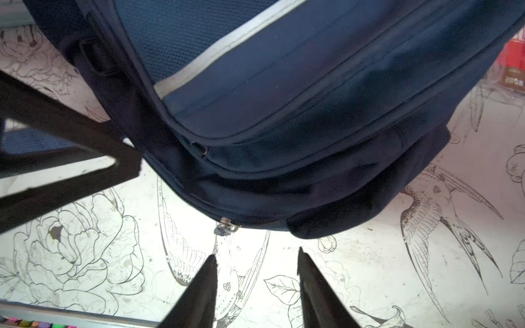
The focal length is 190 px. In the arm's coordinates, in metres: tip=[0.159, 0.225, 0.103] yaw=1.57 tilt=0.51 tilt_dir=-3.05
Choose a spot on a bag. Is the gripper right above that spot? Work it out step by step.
Bag: pixel (250, 71)
Going straight down, the gripper lands at: (260, 216)
Offset right in the picture ≈ -0.003 m
Offset up in the picture ≈ 0.098 m
Picture right, in the arm's axes = (cos(yaw), sin(yaw)) = (cos(1.57), sin(1.57)) = (0.001, 1.000)
Picture up, in the arm's axes = (-sin(yaw), cos(yaw)) = (-1.000, 0.001)
Move = offset right × picture right + offset up × picture up = -0.003 × (0.001, 1.000) + 0.098 × (-1.000, 0.001) = (-0.098, -0.003) m
Target = tip + move = (0.159, 0.225) + (-0.098, -0.003) = (0.061, 0.222) m
Distance to move = √((-0.098)² + (-0.003)²) = 0.098 m
Lined up (within 0.02 m)? 0.098 ≥ 0.02, so no
